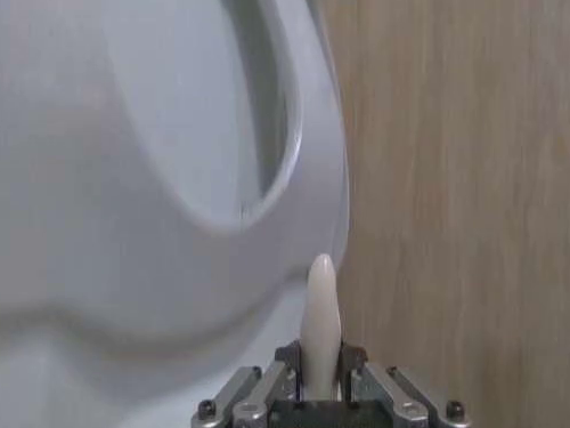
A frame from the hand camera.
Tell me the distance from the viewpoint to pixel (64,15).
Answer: about 199 mm
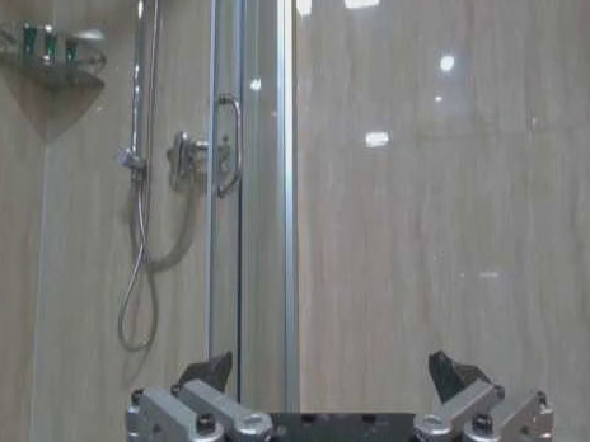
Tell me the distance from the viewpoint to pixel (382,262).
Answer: about 1151 mm
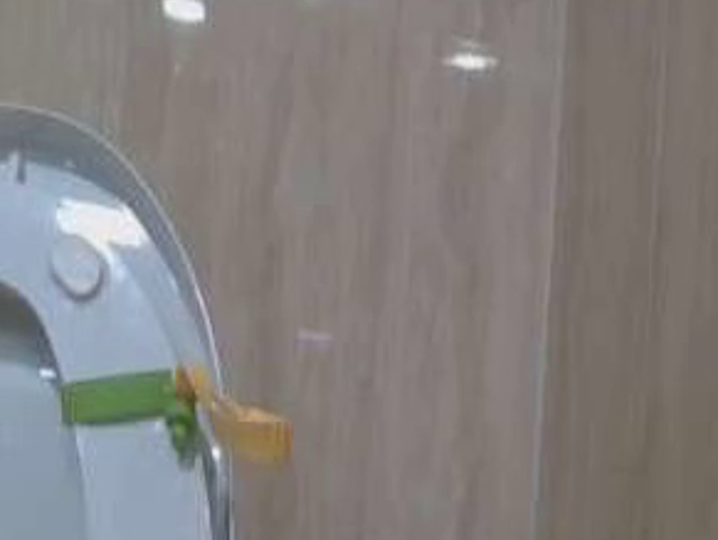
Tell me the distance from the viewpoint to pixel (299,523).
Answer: about 781 mm
